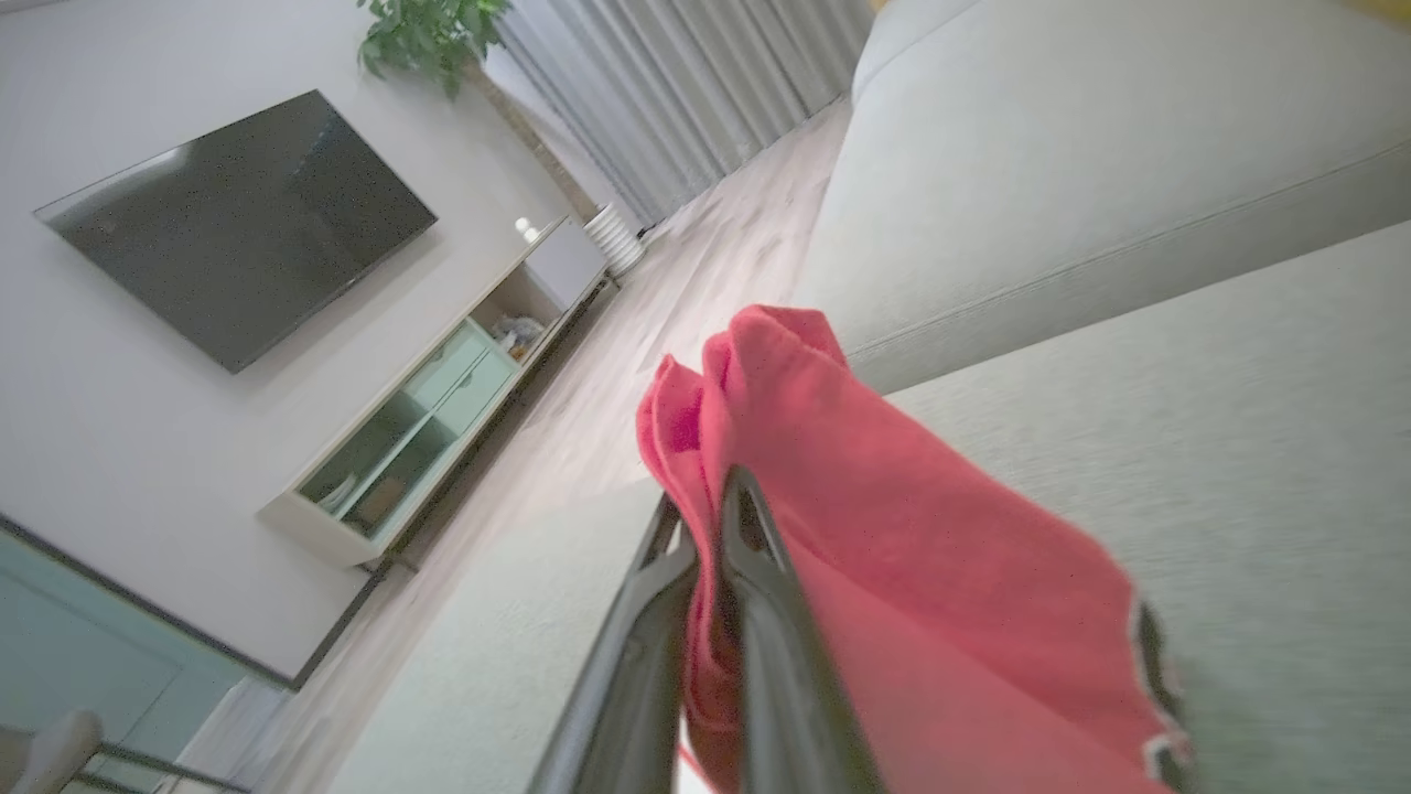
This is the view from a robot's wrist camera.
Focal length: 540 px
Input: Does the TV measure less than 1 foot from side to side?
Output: no
